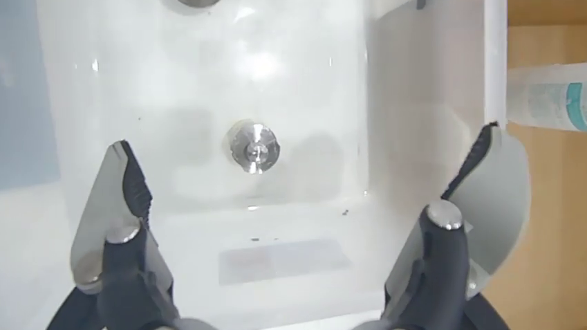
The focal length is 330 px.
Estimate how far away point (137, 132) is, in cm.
19.7
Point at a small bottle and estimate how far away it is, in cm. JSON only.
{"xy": [585, 99], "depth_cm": 16.4}
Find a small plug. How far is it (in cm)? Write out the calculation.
Location: (251, 148)
Edges: (235, 162), (269, 128)
Apparent size = sqrt((269 - 235)**2 + (162 - 128)**2) = 48 px
True size ~ 2.4 cm
Depth = focal length * true size / apparent size = 330 * 2.4 / 48 = 16.5 cm
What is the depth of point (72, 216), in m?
0.18
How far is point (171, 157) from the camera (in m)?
0.20
